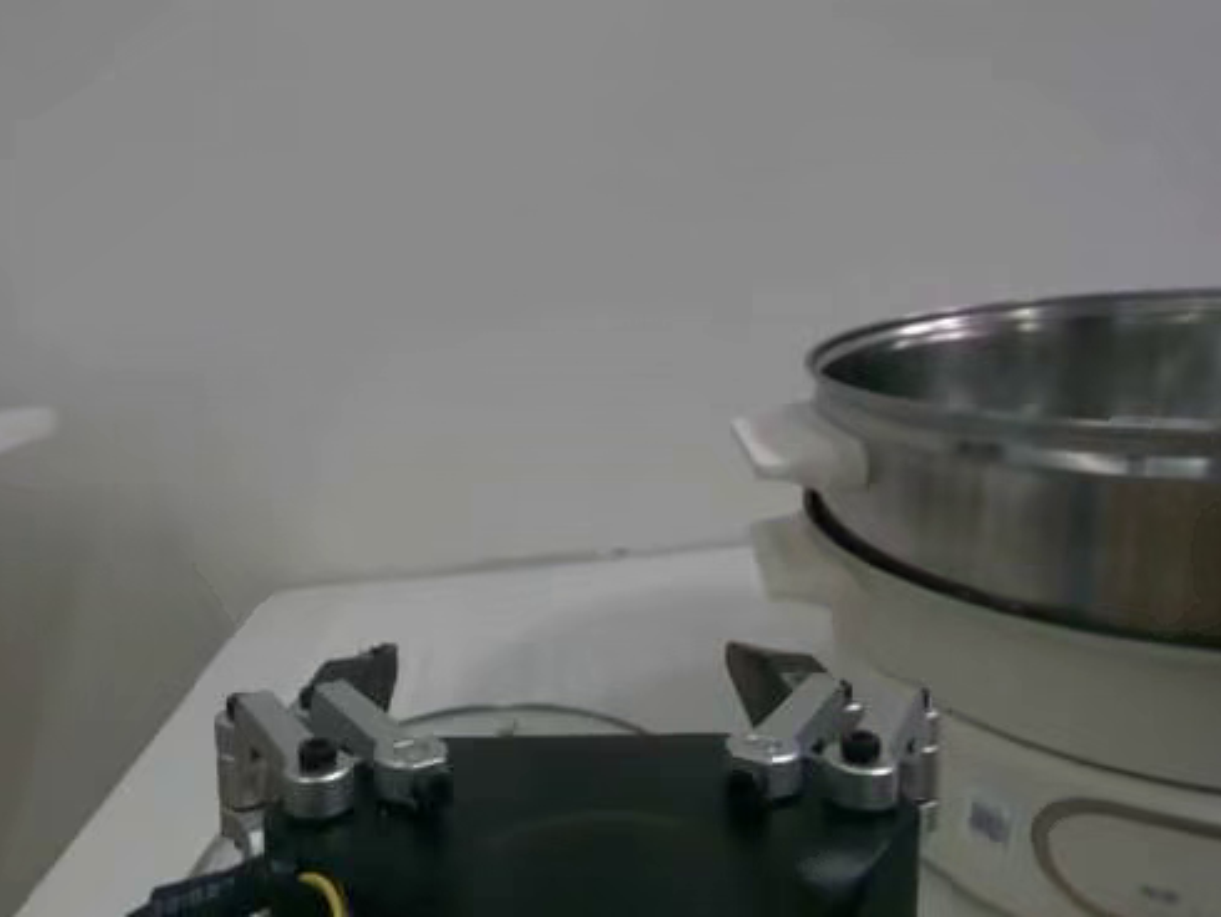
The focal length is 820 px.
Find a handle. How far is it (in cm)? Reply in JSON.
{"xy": [803, 454], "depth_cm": 34.4}
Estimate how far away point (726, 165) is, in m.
0.656
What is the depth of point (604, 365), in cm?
70.8
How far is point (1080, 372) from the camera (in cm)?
44.7
